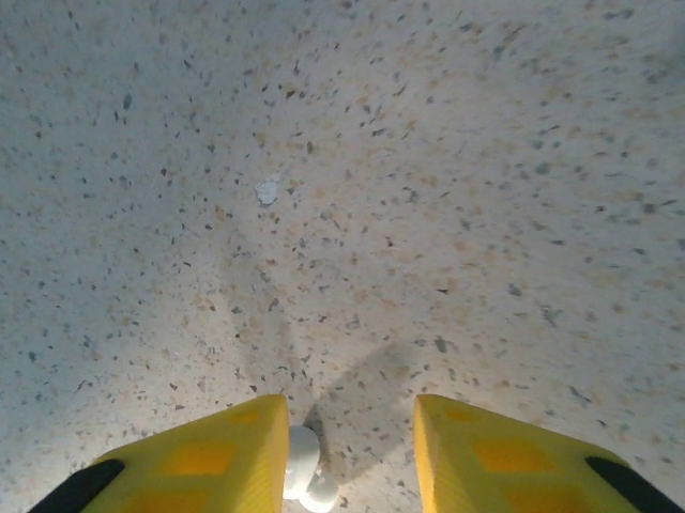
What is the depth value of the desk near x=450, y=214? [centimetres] I'd say 12.4 cm.
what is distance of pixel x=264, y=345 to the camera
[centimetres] I'd say 13.9 cm.
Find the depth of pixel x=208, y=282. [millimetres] 143 mm or so.
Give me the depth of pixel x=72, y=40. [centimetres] Approximately 15.4 cm.
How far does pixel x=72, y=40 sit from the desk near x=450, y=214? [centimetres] It's about 15.2 cm.
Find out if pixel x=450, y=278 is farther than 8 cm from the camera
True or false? True.
